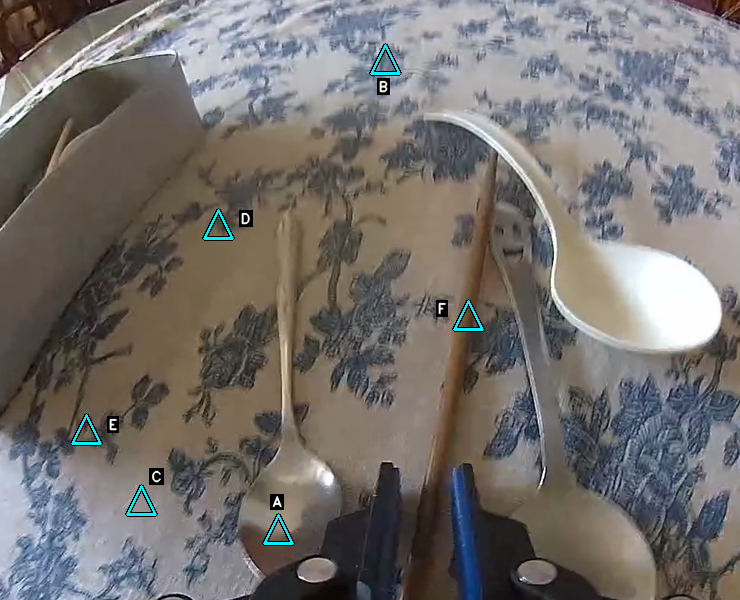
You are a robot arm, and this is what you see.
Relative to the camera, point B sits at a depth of 29.4 cm.
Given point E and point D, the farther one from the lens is point D.
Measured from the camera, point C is 13.1 cm away.
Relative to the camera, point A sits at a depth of 11.6 cm.
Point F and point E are 14.6 cm apart.
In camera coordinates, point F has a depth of 15.8 cm.
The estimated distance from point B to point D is 17.4 cm.
